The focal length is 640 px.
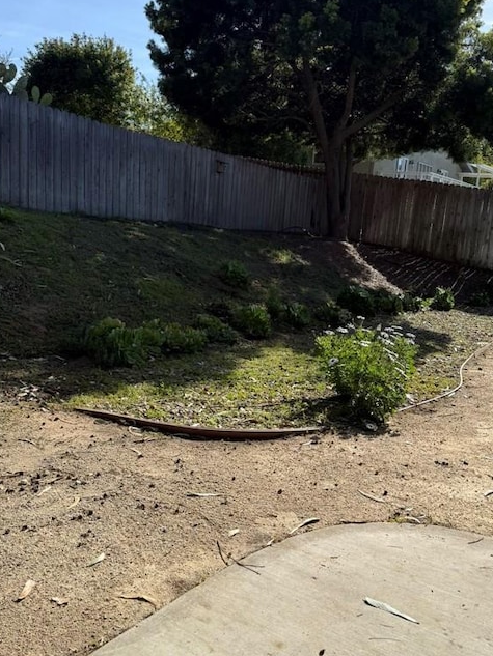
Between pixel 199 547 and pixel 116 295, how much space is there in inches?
198

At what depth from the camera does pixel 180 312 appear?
8.04 m

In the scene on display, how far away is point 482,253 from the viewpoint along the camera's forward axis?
15.0 metres

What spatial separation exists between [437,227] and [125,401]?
492 inches

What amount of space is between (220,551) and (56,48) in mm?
17754

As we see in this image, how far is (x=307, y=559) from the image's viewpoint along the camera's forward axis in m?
3.04

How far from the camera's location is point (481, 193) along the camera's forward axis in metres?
15.1

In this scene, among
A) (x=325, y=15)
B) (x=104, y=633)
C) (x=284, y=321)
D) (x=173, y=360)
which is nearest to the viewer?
(x=104, y=633)

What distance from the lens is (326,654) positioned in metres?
2.32

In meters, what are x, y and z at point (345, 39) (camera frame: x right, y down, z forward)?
(1.94, -5.64, 12.70)

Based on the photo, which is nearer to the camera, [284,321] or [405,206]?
[284,321]

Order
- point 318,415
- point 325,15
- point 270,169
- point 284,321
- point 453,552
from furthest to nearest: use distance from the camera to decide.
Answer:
1. point 270,169
2. point 325,15
3. point 284,321
4. point 318,415
5. point 453,552

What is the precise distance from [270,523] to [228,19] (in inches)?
513

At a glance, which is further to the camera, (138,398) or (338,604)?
(138,398)

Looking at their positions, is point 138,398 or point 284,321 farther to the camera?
point 284,321

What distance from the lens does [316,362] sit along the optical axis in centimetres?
708

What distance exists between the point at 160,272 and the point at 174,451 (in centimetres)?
500

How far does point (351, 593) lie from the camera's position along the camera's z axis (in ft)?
8.97

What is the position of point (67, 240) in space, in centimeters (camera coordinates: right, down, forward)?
(-238, -116, 869)

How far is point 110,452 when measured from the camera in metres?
4.22

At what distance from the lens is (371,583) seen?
2.82 meters

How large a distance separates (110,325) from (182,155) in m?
7.41

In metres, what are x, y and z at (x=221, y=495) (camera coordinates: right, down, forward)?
(-0.15, 0.98, 3.71)
